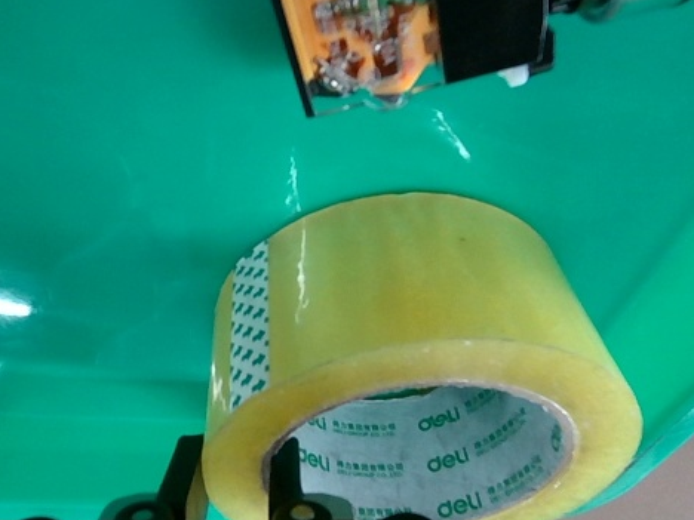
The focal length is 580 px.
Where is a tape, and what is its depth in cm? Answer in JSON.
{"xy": [410, 334], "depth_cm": 11.3}
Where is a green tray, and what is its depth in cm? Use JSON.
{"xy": [54, 128], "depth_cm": 13.0}
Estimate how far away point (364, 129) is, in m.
0.134
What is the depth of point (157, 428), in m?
0.208
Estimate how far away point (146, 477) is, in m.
0.203
